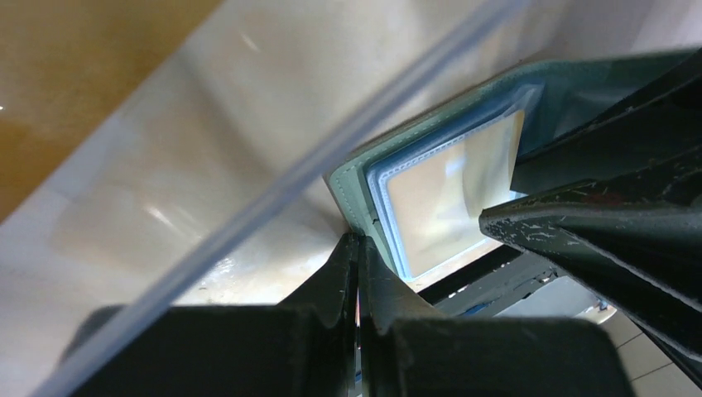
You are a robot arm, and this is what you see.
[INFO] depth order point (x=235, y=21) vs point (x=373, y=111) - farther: point (x=373, y=111)
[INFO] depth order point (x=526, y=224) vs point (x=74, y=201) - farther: point (x=526, y=224)
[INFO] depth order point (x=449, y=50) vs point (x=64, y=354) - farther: point (x=64, y=354)
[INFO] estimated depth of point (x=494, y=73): 0.12 metres
